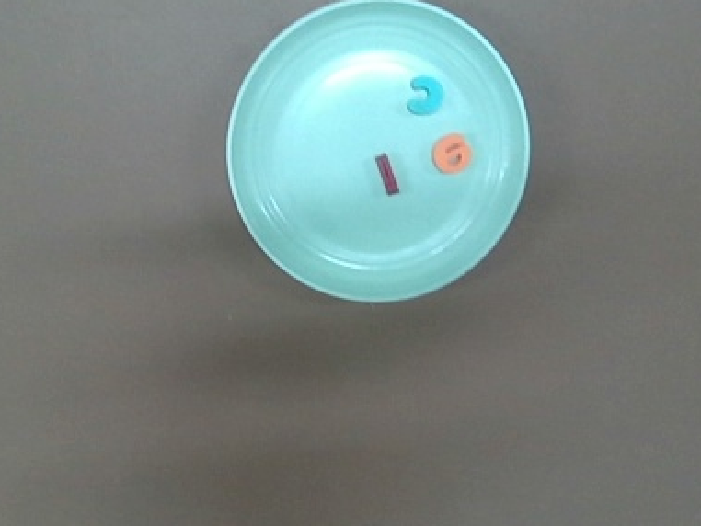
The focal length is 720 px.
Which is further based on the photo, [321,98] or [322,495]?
[322,495]

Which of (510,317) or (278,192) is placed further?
(510,317)

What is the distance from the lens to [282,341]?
1.738 ft

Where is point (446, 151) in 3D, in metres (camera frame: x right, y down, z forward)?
(0.064, -0.075, 0.490)

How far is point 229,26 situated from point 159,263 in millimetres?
171

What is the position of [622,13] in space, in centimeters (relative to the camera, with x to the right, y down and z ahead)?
(17.7, -16.3, 48.1)

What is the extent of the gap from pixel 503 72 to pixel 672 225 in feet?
0.570

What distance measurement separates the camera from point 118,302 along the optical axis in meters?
0.517

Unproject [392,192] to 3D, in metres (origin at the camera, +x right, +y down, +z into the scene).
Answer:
(0.028, -0.048, 0.497)

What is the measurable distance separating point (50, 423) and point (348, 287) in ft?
0.850

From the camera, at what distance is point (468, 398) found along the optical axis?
1.797 feet

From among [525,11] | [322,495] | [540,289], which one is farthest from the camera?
[322,495]

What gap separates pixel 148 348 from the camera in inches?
20.75

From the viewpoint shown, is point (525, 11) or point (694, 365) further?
point (694, 365)

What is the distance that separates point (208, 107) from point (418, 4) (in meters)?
0.152

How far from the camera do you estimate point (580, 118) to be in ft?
1.632

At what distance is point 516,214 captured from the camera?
51.3 centimetres

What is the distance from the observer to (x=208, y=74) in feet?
1.573

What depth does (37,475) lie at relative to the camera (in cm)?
55.1

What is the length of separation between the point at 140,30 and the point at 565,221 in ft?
1.048

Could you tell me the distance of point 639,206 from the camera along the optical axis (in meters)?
0.515

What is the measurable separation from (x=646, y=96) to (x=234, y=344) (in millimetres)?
337

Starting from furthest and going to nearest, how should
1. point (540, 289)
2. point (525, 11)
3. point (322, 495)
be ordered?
point (322, 495), point (540, 289), point (525, 11)
